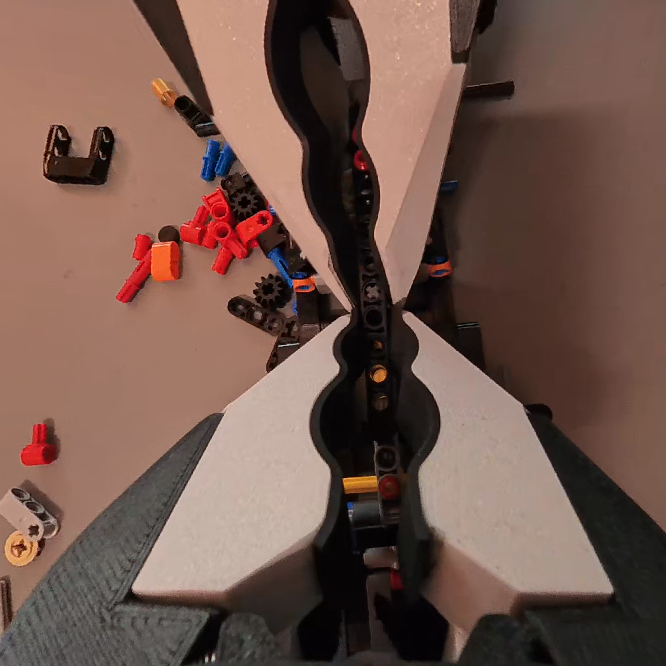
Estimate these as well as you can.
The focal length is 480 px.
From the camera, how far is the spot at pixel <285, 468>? 8.2 cm
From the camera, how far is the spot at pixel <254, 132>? 12.8 cm
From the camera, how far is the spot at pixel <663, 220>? 16.9 cm
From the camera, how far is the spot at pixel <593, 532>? 6.6 cm
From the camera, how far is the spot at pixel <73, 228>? 21.4 cm
